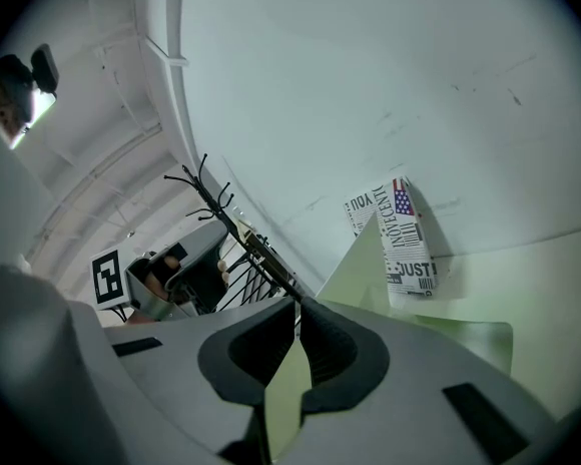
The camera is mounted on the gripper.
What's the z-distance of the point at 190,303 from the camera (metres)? 0.153 metres
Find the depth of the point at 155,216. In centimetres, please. 351.3 centimetres
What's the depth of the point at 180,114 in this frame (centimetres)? 79.0 centimetres
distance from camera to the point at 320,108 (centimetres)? 27.2 centimetres
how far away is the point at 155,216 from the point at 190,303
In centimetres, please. 504.0 centimetres
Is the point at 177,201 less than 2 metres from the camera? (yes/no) no
